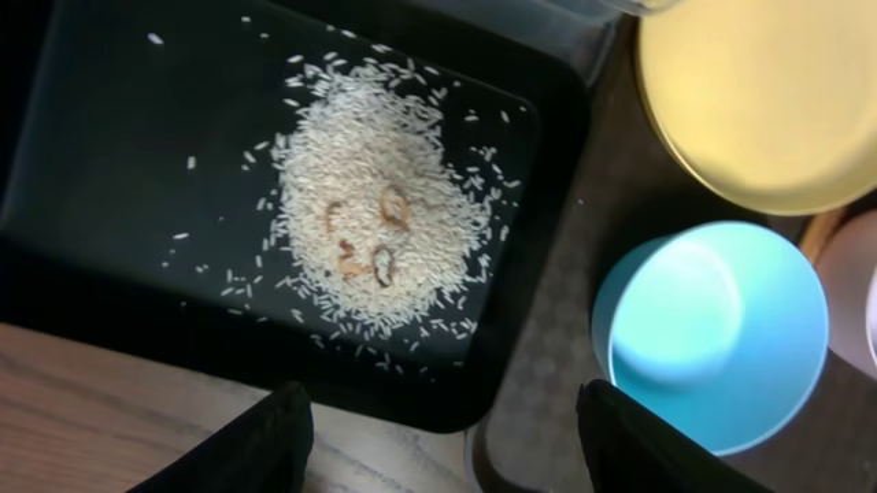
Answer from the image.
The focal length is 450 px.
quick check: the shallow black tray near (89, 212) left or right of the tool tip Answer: Left
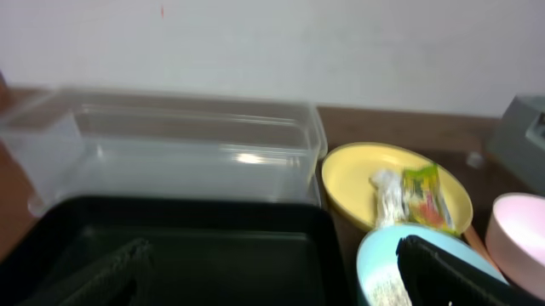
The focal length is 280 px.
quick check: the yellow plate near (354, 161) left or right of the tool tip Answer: Right
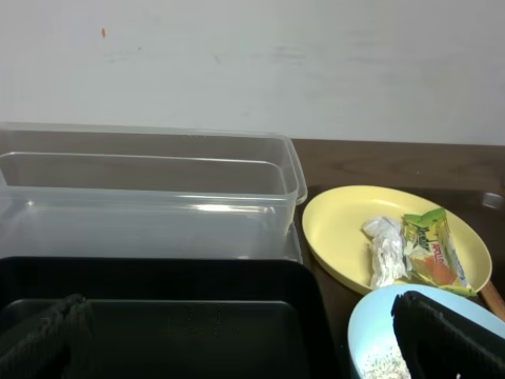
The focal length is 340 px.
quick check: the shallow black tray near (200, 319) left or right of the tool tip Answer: Left
